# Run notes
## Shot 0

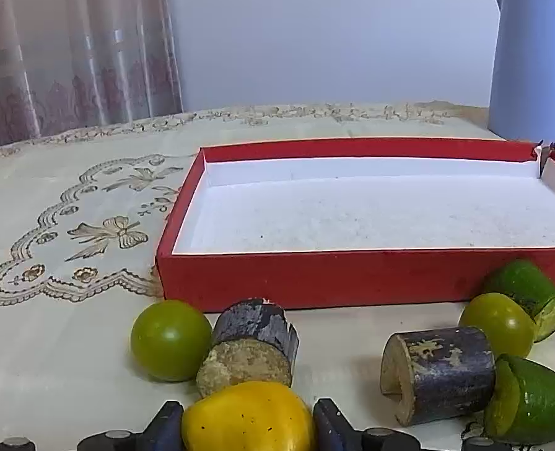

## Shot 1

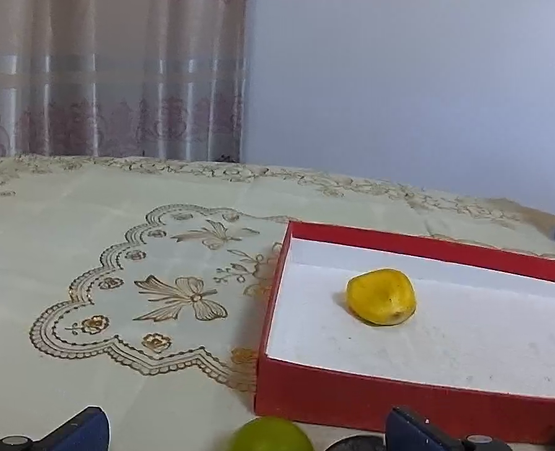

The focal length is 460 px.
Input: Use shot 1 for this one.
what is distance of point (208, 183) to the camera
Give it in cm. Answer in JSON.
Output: {"result_cm": 56.6}
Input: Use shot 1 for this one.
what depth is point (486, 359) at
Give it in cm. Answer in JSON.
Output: {"result_cm": 26.5}
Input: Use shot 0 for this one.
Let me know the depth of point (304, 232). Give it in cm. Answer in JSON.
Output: {"result_cm": 30.3}
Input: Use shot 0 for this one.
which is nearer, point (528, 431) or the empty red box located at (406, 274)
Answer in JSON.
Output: {"result": "point (528, 431)"}
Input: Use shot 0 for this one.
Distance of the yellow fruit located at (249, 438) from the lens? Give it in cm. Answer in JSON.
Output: {"result_cm": 12.6}
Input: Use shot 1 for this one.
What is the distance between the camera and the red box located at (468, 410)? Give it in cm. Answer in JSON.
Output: {"result_cm": 18.8}
